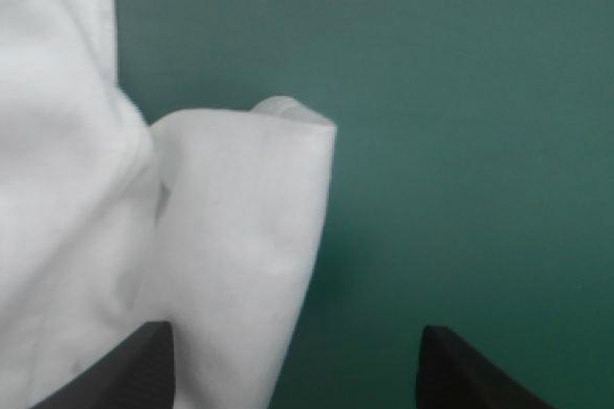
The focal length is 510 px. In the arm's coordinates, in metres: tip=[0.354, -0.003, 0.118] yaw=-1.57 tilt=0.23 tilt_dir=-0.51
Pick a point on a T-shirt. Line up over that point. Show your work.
T-shirt: pixel (230, 260)
Going straight down, the gripper lands at: (293, 348)
Error right in the image ≈ -0.015 m
Error up in the image ≈ 0.022 m
Image right, in the arm's axes = (cos(yaw), sin(yaw)) = (cos(-1.57), sin(-1.57)) = (0.001, -1.000)
Image up, in the arm's axes = (-sin(yaw), cos(yaw)) = (1.000, 0.001)
Move = error right × image right + error up × image up = -0.015 × (0.001, -1.000) + 0.022 × (1.000, 0.001) = (0.022, 0.015) m
New position = tip + move = (0.354, -0.003) + (0.022, 0.015) = (0.376, 0.012) m
Length of the move = √(0.022² + 0.015²) = 0.027 m
Lined up to begin with (within 0.02 m)? 0.027 ≥ 0.02, so no
